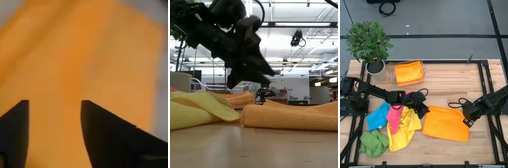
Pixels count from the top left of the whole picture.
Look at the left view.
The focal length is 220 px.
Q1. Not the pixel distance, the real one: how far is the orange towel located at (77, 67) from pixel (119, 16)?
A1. 14.5 cm

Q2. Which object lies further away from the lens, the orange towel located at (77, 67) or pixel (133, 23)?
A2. pixel (133, 23)

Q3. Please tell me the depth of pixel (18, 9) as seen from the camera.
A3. 20.6 cm

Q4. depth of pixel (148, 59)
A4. 35.7 cm

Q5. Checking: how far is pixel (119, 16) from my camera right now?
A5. 34.1 cm

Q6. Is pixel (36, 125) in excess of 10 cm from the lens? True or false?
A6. true

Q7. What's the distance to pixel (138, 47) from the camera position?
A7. 34.7 cm

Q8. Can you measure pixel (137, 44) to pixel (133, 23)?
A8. 4.1 cm

